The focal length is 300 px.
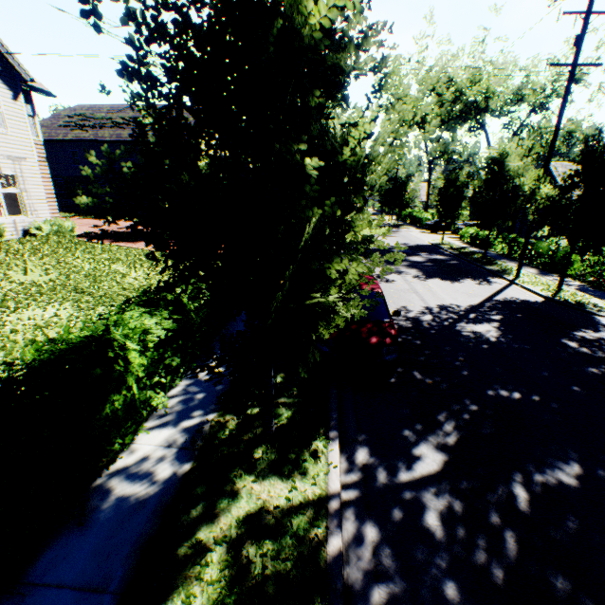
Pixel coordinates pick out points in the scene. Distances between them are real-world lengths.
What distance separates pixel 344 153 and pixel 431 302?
10.0 metres

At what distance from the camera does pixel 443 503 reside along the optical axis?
13.1 feet

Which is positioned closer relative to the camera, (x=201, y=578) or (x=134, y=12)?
(x=134, y=12)

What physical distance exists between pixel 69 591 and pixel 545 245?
22.8 m

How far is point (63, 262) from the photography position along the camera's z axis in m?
12.1

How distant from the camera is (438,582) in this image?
10.4ft

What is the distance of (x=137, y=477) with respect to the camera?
410 centimetres

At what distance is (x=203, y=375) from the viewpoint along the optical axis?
641 centimetres

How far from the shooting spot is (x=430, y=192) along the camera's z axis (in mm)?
71680

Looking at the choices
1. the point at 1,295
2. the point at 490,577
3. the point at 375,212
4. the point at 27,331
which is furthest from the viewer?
the point at 375,212

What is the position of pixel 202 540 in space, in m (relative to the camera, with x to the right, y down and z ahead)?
(-1.11, 2.64, 3.37)

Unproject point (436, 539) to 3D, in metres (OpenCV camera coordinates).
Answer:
(1.58, 2.78, 3.57)

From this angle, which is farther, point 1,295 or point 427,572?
point 1,295

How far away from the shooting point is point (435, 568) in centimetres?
328

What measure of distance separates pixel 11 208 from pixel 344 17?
1727cm

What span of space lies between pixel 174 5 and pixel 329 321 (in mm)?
2958

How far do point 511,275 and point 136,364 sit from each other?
1785cm

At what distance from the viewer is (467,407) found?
5839 mm

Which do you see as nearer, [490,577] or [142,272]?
[490,577]

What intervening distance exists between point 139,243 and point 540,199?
65.4 feet

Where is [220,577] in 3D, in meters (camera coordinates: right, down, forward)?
(-0.81, 2.72, 3.01)

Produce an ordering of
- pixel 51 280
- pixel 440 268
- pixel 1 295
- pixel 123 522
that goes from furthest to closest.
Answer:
pixel 440 268
pixel 51 280
pixel 1 295
pixel 123 522

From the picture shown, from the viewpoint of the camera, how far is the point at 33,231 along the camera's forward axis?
1417cm
